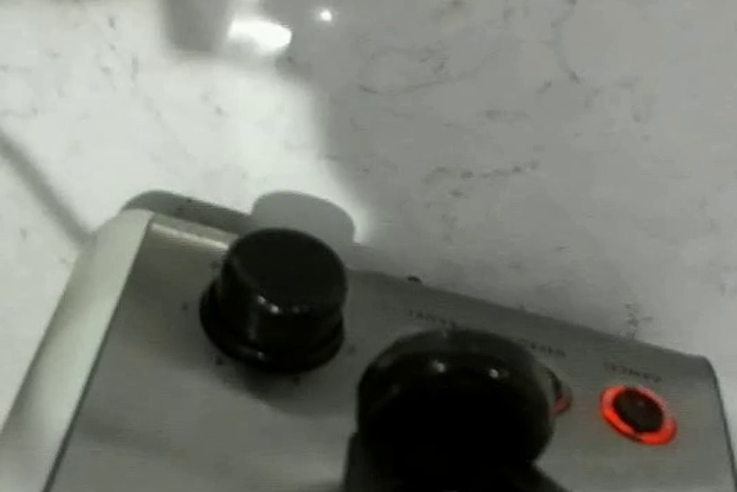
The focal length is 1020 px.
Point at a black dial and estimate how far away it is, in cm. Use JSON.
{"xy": [275, 299], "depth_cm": 19.2}
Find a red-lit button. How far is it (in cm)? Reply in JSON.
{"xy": [639, 414], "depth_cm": 21.0}
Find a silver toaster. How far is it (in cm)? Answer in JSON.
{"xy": [168, 444], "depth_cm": 18.5}
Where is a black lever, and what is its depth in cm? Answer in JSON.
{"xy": [455, 409], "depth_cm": 16.6}
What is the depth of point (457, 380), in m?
0.16
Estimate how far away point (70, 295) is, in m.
0.21
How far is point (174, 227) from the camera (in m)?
0.22
